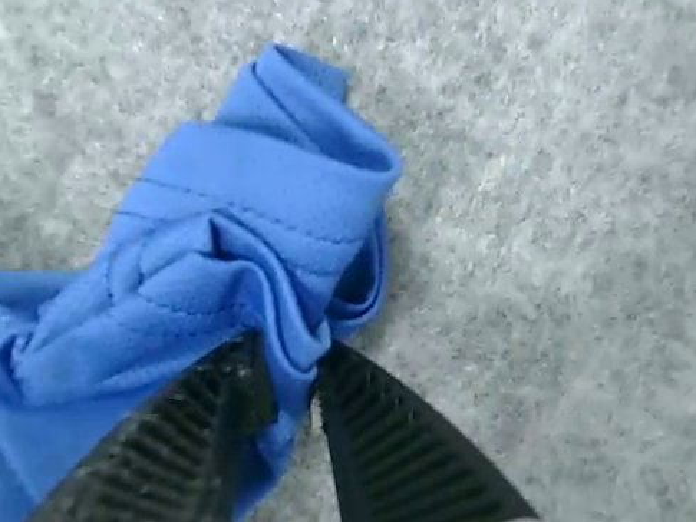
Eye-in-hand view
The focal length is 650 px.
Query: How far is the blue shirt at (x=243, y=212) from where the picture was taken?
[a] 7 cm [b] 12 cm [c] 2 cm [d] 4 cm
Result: [b]
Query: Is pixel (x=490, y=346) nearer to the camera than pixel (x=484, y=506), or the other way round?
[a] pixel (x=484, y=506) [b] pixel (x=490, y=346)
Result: [a]
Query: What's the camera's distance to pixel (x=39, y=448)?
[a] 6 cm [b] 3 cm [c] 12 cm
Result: [c]
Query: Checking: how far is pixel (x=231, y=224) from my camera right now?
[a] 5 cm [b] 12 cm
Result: [b]
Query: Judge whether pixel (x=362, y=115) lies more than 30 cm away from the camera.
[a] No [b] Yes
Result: [a]
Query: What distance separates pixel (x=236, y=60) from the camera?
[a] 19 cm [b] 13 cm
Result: [b]
